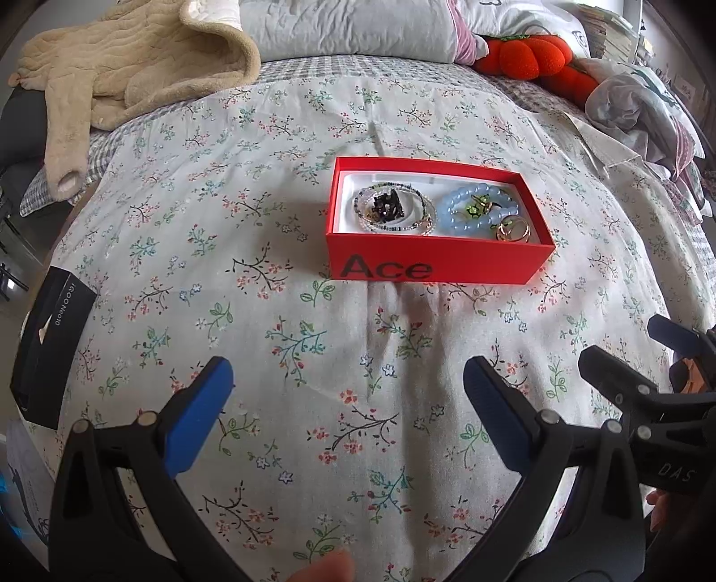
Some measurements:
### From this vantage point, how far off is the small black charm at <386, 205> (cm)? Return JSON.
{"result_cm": 20.9}

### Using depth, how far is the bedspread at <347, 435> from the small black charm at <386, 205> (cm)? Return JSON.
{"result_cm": 17.1}

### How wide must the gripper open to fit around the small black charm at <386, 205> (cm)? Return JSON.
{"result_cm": 2.2}

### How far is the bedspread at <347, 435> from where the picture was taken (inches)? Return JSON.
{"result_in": 6.4}

